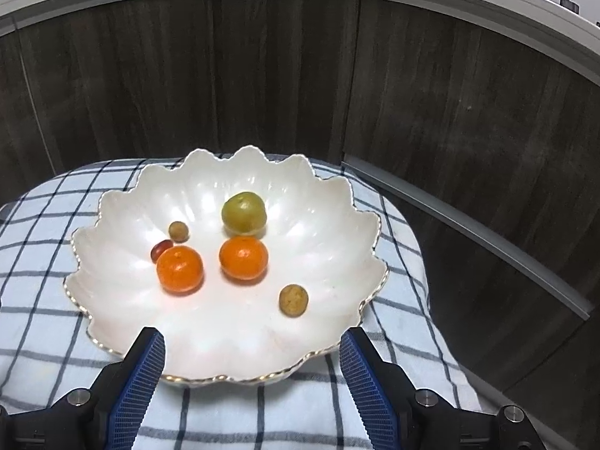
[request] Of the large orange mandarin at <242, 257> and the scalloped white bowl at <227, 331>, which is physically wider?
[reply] The scalloped white bowl.
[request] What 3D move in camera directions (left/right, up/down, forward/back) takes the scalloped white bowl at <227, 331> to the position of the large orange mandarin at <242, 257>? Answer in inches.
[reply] 0.5 inches right / 2.5 inches up / 0.7 inches forward.
